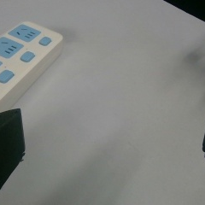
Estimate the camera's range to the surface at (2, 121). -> It's roughly 7.2 centimetres from the lens.
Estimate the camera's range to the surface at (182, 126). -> It's roughly 26.4 centimetres from the lens.
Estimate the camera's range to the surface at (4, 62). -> It's roughly 21.5 centimetres from the lens.
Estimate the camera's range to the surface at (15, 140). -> It's roughly 7.8 centimetres from the lens.
